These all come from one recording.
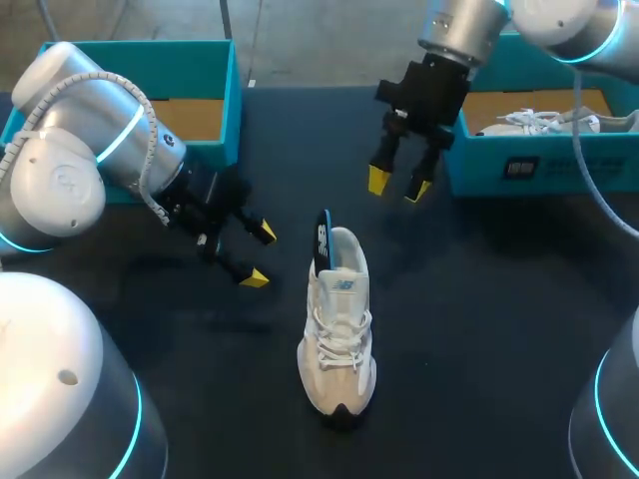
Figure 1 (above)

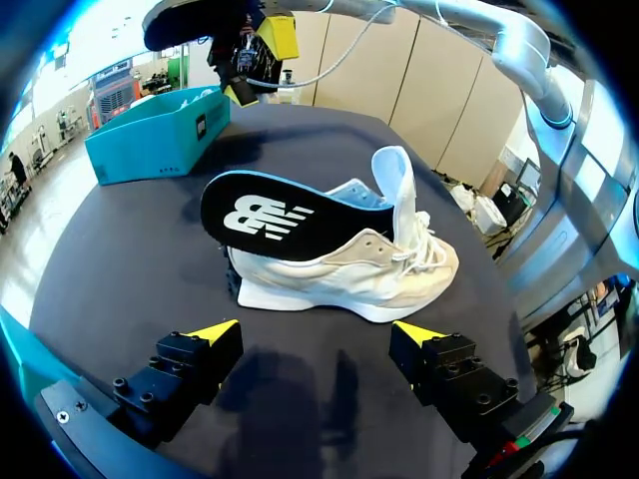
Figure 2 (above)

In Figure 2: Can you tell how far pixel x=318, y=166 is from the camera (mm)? Around 440 millimetres.
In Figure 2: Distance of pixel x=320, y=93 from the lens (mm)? Around 1670 millimetres.
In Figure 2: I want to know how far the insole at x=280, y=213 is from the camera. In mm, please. Around 146 millimetres.
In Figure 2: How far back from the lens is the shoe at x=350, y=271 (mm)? Around 183 millimetres.
